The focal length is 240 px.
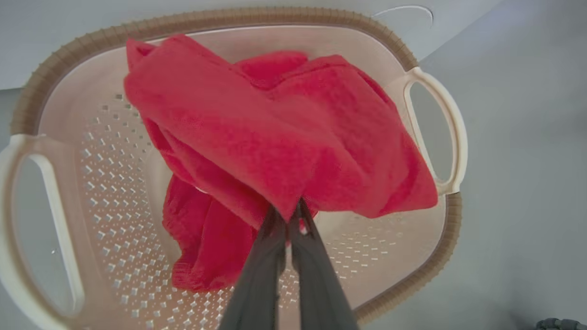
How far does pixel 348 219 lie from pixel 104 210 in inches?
8.79

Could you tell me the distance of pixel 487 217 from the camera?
0.374 m

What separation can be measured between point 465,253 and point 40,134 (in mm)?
494

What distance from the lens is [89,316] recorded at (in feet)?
0.434

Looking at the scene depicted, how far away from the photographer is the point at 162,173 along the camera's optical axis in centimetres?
22.8

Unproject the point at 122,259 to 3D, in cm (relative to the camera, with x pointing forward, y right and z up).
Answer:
(17.5, -12.9, -7.1)

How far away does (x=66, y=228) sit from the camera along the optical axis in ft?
0.454

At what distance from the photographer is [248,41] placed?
18.7 cm

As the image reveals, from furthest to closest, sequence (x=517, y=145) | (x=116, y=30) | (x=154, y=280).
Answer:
(x=517, y=145)
(x=154, y=280)
(x=116, y=30)

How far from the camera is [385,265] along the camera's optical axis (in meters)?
0.187

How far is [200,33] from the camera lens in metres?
0.164

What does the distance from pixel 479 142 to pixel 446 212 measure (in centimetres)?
28.6

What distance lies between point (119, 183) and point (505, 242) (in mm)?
548

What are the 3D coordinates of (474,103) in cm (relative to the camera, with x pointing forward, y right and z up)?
(39.2, 31.2, 10.6)

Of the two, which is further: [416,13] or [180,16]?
[416,13]

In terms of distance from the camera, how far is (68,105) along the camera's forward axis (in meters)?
0.145

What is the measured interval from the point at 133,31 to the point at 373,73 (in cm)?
19.0

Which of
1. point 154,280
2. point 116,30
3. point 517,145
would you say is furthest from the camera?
point 517,145

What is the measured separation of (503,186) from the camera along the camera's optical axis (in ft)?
1.279

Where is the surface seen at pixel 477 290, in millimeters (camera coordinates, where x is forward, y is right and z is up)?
(356, 287, -197)

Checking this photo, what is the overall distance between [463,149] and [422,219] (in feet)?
0.219

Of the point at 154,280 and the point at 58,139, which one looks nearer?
the point at 58,139
